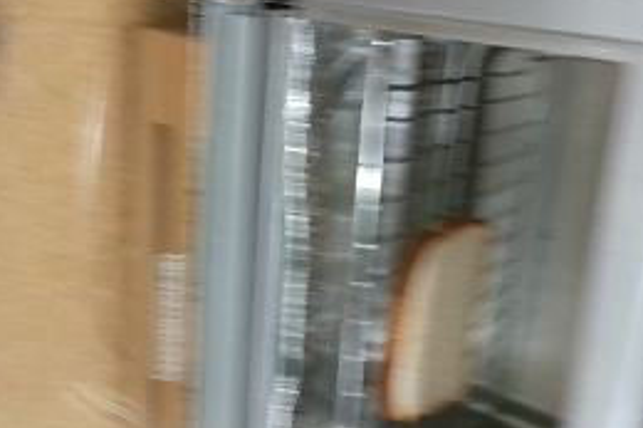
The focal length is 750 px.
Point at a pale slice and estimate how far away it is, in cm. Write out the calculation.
Position in the image: (429, 352)
Edge pixels: (419, 415), (450, 220)
Size in the image = sqrt((450 - 419)^2 + (415 - 220)^2) = 197 px
Real size ≈ 9.9 cm
Distance from the camera = focal length * real size / size in the image = 750 * 9.9 / 197 = 37.7 cm
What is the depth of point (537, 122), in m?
0.504
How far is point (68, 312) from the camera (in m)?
0.373
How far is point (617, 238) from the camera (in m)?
0.285
